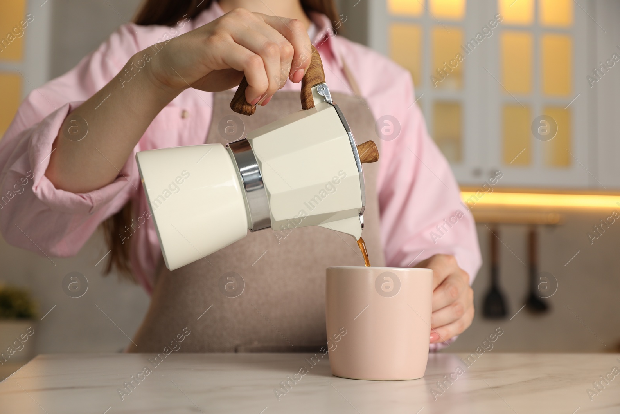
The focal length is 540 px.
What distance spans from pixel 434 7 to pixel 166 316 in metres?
1.48

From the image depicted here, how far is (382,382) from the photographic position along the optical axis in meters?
0.49

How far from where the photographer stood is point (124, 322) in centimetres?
202

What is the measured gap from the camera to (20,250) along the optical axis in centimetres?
200

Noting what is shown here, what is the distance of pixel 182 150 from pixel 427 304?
0.27 metres

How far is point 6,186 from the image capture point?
680 mm

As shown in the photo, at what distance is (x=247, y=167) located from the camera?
45 centimetres

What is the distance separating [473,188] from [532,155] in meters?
0.22

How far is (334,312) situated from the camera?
521mm

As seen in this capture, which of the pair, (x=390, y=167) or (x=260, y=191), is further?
(x=390, y=167)

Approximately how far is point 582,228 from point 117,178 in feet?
6.89

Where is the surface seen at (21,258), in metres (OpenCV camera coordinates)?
(-1.07, 0.19, 2.00)

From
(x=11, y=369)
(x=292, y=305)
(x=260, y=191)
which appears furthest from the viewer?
(x=11, y=369)

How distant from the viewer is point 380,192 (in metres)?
1.01

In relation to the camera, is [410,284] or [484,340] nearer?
[410,284]

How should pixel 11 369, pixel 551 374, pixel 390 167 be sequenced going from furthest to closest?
pixel 11 369 → pixel 390 167 → pixel 551 374

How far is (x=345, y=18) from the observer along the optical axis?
2070mm

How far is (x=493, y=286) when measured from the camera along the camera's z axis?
2184mm

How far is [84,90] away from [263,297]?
1.42 feet

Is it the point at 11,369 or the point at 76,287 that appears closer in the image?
the point at 11,369

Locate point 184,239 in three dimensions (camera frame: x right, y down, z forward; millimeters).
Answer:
(-102, 26, 441)

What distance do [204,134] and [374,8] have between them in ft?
3.65

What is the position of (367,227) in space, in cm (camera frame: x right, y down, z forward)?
(9, 3, 89)
